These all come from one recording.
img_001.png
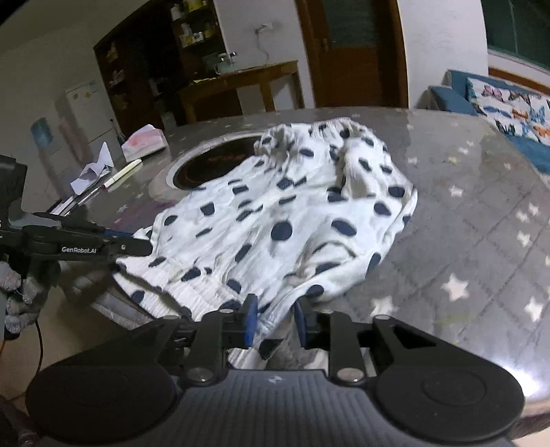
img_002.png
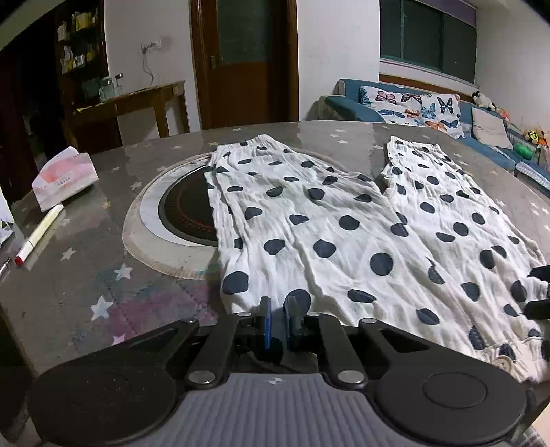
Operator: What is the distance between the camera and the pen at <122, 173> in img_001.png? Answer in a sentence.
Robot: It's 22.3 inches away.
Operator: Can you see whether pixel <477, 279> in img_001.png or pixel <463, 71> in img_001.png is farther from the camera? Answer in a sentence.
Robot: Pixel <463, 71> in img_001.png is further away.
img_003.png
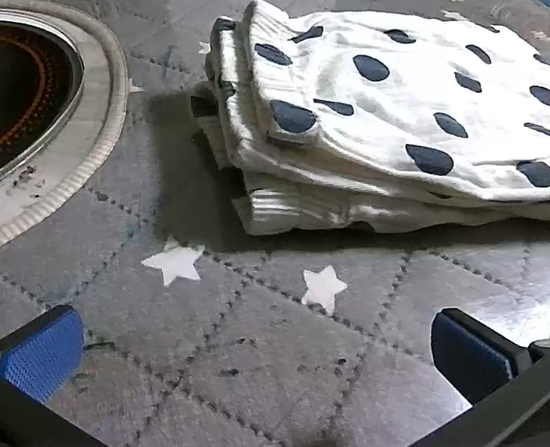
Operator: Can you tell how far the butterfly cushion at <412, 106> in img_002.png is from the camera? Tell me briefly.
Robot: Around 71.5 inches.
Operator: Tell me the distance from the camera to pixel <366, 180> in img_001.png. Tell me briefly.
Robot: Maybe 10.0 inches.
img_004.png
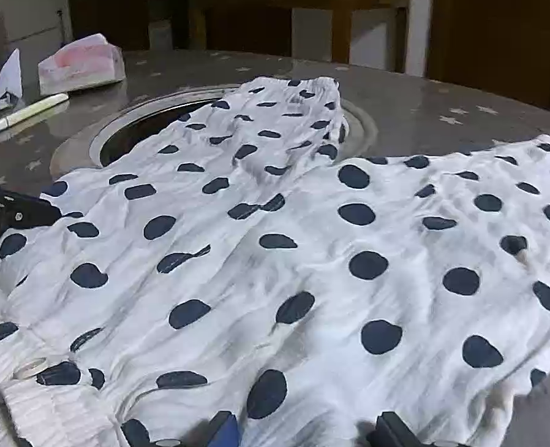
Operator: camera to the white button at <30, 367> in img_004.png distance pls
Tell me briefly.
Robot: Close to 6.6 inches.
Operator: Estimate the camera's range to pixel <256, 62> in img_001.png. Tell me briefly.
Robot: Around 80.5 inches.
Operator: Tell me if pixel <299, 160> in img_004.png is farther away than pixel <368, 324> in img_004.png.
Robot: Yes.
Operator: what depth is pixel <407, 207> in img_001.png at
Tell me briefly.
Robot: Depth: 9.5 inches.
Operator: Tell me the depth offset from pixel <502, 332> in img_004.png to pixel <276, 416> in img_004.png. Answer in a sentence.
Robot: That's about -1.5 inches.
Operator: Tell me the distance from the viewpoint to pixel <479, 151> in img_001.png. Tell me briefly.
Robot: 13.0 inches, roughly.
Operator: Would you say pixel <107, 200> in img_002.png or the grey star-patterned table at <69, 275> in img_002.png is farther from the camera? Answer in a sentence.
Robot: Pixel <107, 200> in img_002.png is the farther one.
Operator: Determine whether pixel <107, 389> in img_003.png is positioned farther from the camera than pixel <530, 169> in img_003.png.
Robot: No.
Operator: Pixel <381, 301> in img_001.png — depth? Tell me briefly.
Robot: Around 7.0 inches.
